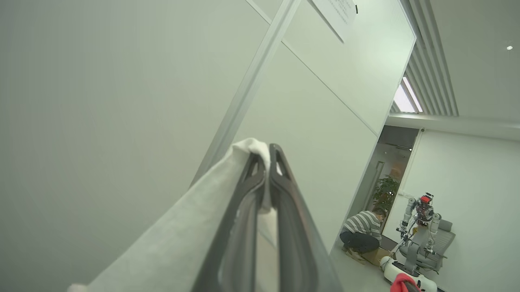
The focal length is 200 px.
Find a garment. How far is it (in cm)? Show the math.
Position in the image: (362, 223)
Edge pixels: (361, 233), (367, 211)
Apparent span = √((367 - 361)² + (233 - 211)²) = 23 px
True span ≈ 30.8 cm
Depth = focal length × true span / apparent span = 200 × 30.8 / 23 = 267.8 cm
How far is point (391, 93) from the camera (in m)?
1.11
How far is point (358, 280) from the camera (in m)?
2.00
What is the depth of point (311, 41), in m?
0.73
